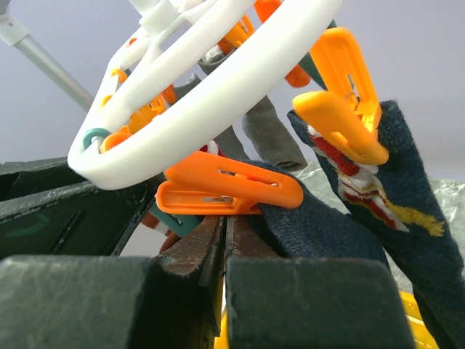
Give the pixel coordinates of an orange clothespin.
(229, 190)
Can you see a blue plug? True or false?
False.
